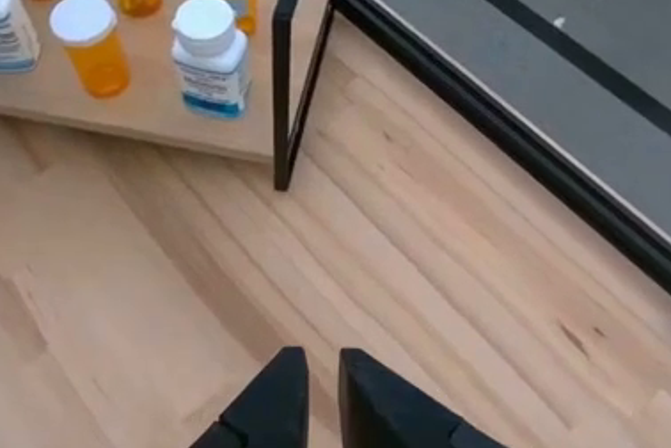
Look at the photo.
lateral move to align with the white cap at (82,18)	0.145 m left.
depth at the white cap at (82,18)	0.407 m.
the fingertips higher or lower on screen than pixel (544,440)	Higher.
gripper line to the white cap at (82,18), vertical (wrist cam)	0.078 m up.
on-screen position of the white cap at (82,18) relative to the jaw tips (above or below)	Above.
